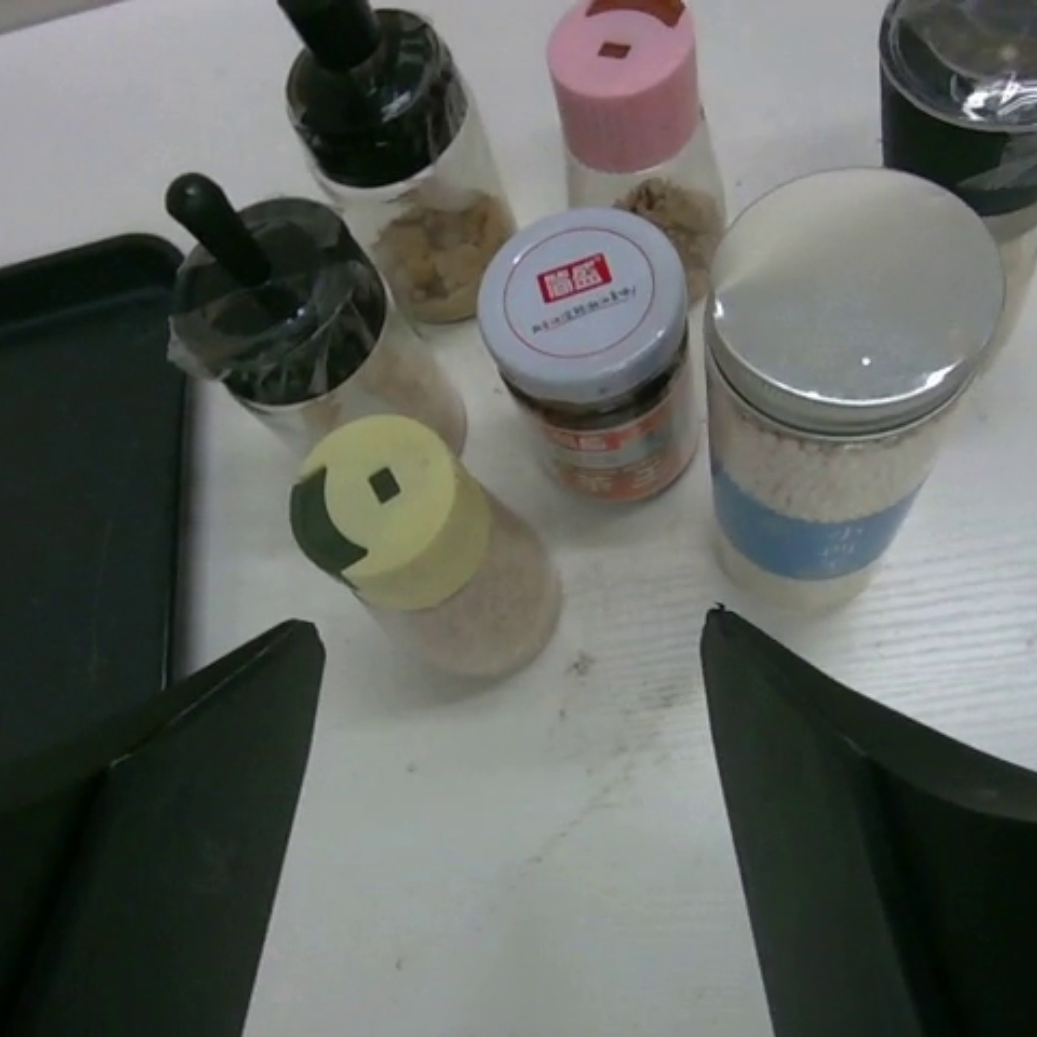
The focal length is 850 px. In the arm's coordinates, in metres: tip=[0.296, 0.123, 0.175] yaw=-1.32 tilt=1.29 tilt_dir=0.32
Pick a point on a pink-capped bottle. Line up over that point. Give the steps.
Pink-capped bottle: at (623, 55)
Going straight down, the gripper lands at: (633, 759)
Offset right in the picture: about 0.024 m
Offset up in the picture: about 0.193 m
Picture right, in the arm's axes = (cos(yaw), sin(yaw)) = (cos(-1.32), sin(-1.32)) = (0.248, -0.969)
Picture up, in the arm's axes = (-sin(yaw), cos(yaw)) = (0.969, 0.248)
Move = offset right * picture right + offset up * picture up = 0.024 * (0.248, -0.969) + 0.193 * (0.969, 0.248) = (0.193, 0.025) m
New position = tip + move = (0.296, 0.123) + (0.193, 0.025) = (0.489, 0.148) m
Length of the move = sqrt(0.193^2 + 0.025^2) = 0.195 m
Lined up already (within 0.02 m)? 0.195 >= 0.02, so no
